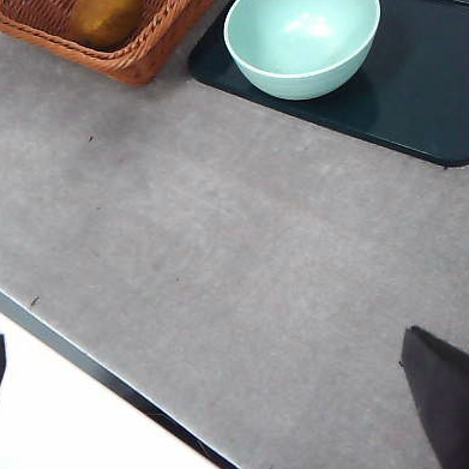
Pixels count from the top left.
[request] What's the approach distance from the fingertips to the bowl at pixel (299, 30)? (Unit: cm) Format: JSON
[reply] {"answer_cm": 40.1}
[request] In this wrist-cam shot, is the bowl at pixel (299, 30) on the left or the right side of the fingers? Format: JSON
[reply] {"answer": "right"}
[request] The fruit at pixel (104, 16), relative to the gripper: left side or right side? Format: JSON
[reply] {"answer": "left"}
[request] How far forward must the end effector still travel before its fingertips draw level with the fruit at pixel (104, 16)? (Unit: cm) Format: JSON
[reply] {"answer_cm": 42.8}
